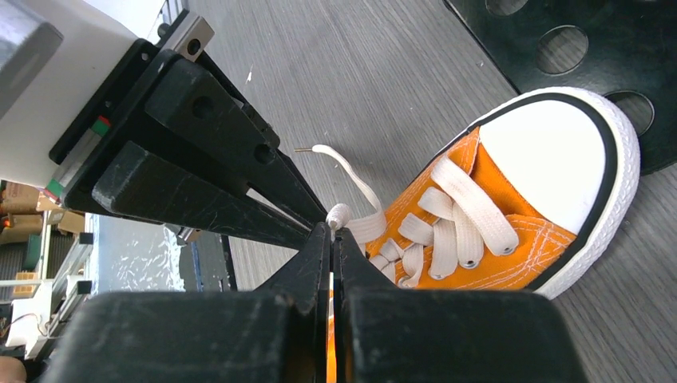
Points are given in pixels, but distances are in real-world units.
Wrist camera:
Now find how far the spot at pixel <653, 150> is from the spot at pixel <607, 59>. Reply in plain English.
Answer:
Approximately 4.6 centimeters.
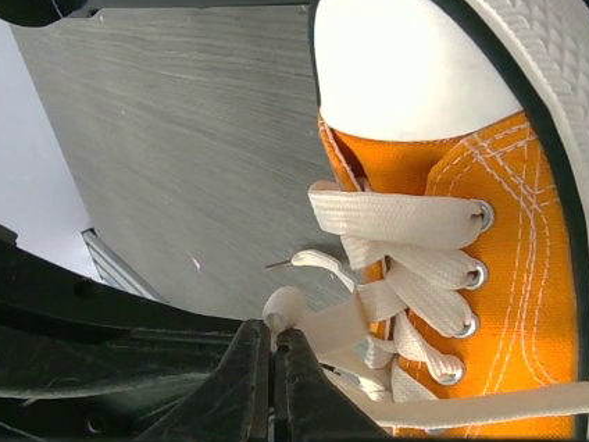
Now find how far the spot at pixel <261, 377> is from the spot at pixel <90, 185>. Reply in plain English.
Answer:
Approximately 59.5 centimeters.
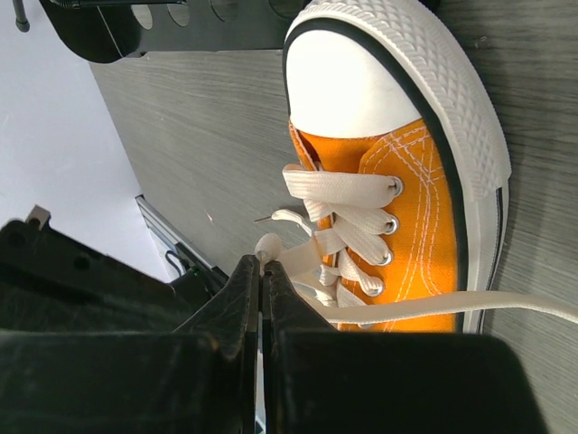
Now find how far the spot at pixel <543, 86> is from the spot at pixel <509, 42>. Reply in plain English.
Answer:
Approximately 1.8 centimeters.
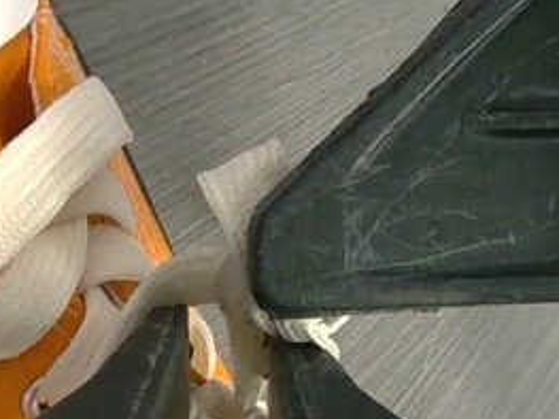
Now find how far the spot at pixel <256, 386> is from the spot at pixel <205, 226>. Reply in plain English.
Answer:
Approximately 11.6 centimeters.
